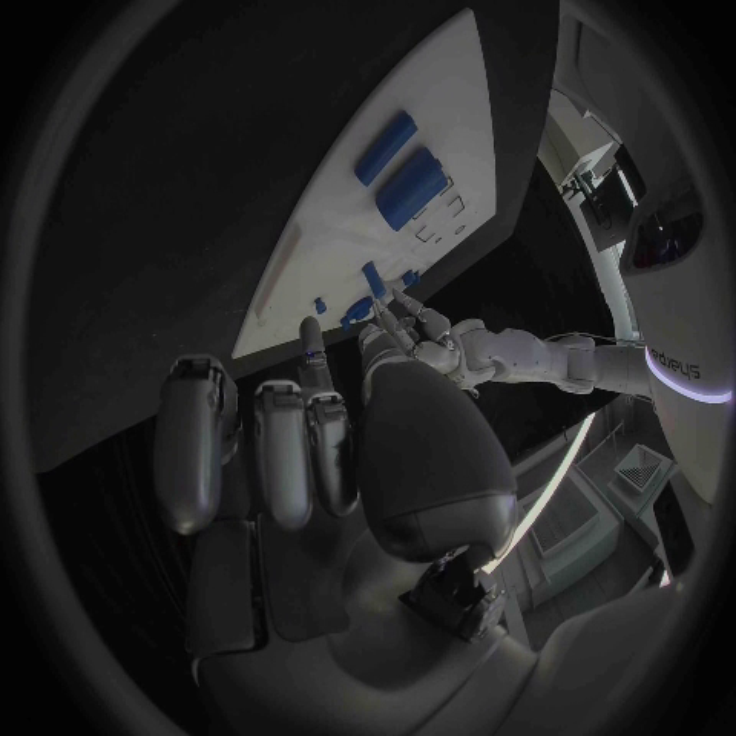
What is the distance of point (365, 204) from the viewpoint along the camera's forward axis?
0.529 ft

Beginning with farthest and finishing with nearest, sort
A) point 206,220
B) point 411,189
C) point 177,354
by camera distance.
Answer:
point 177,354
point 411,189
point 206,220

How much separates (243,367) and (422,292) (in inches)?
21.10

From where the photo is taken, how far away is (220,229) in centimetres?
11.1

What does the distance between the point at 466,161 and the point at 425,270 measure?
284 mm

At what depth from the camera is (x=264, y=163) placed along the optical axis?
0.302 ft

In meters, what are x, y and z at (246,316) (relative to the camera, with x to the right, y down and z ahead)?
(-0.136, -0.047, 0.216)

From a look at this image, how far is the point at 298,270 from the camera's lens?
0.176 meters

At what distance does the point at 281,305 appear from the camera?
0.211 meters

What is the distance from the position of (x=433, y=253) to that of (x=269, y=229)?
31.1 cm

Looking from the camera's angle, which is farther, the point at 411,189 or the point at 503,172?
the point at 503,172

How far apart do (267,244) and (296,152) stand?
0.232 ft

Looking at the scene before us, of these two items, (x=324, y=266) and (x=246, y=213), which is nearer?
(x=246, y=213)

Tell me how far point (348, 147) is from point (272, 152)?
0.048 metres

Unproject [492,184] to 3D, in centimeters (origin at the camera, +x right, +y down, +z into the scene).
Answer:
(18.4, -20.6, 21.4)

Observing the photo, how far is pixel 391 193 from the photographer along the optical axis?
0.146 meters

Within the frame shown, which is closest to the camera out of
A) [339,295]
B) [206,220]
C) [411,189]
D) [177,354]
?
[206,220]

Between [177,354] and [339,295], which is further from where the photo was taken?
[339,295]

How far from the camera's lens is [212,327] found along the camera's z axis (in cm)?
19.3

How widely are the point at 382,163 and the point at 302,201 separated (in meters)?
0.060

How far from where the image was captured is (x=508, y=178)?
0.718 ft

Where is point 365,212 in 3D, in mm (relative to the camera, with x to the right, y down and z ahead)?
(3, -114, 170)

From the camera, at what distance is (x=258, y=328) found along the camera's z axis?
0.249 m
